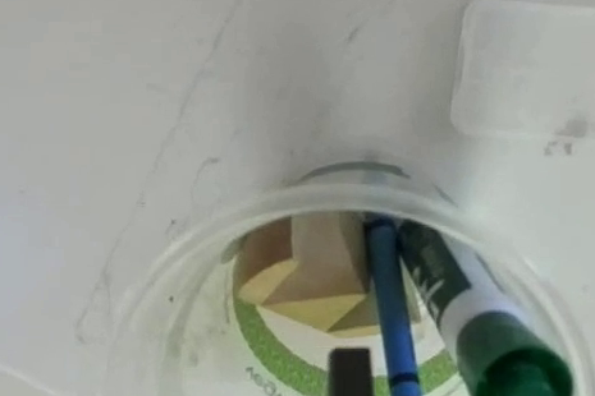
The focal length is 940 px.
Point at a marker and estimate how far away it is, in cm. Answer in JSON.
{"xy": [515, 371], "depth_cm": 16.8}
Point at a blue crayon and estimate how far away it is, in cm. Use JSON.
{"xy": [389, 294], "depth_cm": 23.6}
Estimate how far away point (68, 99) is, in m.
0.27
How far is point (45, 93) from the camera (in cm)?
27.2
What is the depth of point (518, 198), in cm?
27.9
